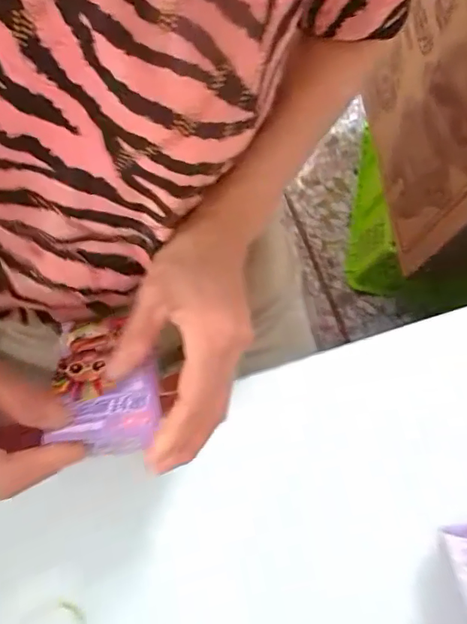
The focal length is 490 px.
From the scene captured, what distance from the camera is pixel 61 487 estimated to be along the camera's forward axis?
0.425m

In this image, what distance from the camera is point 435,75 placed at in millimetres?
691

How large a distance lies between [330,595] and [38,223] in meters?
0.352

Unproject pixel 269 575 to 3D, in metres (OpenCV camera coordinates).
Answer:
(0.026, 0.200, 0.427)

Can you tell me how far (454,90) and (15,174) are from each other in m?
0.642

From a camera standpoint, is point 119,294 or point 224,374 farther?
point 119,294

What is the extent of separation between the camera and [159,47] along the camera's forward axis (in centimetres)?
18.8

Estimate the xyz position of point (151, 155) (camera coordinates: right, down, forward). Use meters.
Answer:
(-0.041, -0.079, 0.230)

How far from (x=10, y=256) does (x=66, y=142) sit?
92 mm

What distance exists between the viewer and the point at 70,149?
22.9 cm

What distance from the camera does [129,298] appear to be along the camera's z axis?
1.093 feet

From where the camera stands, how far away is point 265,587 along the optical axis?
42.1 cm

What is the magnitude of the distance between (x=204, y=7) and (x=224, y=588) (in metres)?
0.404

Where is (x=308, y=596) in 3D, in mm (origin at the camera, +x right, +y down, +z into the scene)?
(55, 210, 418)

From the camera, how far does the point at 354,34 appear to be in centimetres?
28.9

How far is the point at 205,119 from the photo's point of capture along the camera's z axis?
0.218 m

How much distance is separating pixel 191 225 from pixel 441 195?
58.6 centimetres

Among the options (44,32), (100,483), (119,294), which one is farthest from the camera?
(100,483)

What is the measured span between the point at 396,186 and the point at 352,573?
70.0 cm

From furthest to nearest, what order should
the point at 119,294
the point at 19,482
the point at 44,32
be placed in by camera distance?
the point at 119,294 → the point at 19,482 → the point at 44,32

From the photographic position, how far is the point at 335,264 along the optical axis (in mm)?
1141

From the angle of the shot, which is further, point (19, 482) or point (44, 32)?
point (19, 482)

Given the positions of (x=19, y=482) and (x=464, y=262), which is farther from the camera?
(x=464, y=262)
